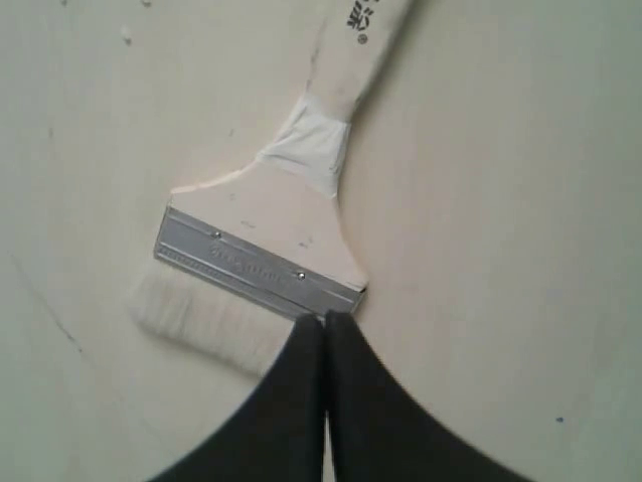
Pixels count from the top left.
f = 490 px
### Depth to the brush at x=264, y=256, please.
0.215 metres

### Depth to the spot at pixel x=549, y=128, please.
0.185 metres

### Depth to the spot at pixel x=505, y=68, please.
0.179 metres

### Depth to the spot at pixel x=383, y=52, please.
0.172 metres

